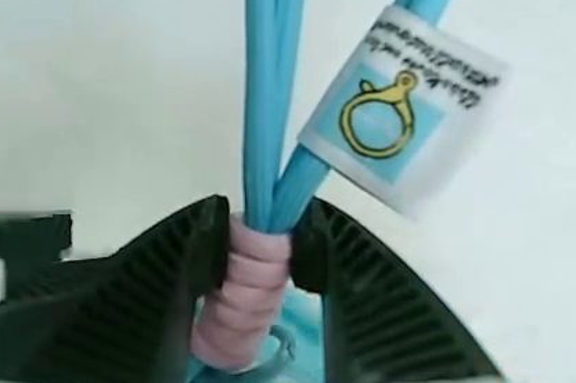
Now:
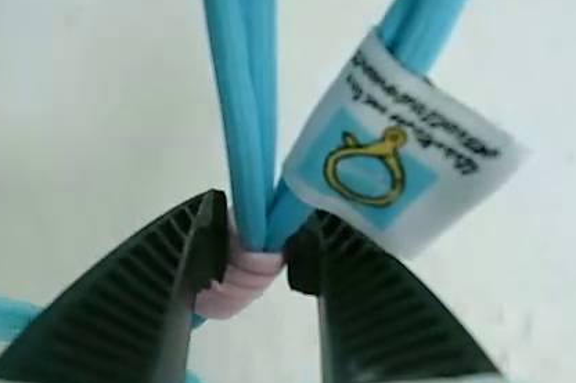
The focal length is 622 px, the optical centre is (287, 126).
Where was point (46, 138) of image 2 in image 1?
hidden
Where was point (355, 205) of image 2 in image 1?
moved
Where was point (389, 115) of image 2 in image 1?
moved
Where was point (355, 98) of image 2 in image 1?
moved
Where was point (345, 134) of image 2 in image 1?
moved
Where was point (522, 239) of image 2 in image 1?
out of view
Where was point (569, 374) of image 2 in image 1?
out of view
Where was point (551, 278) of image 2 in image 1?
out of view
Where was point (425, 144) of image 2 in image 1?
moved
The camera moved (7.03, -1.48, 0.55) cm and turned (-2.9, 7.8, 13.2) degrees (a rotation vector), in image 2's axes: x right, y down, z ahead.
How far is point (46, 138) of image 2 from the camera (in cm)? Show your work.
Same point in image 1: hidden, so can't triangulate
Depth ≈ 43.0 cm
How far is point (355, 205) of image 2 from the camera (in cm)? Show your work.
Same point in image 1: it moved, so can't triangulate
Depth ≈ 12.2 cm
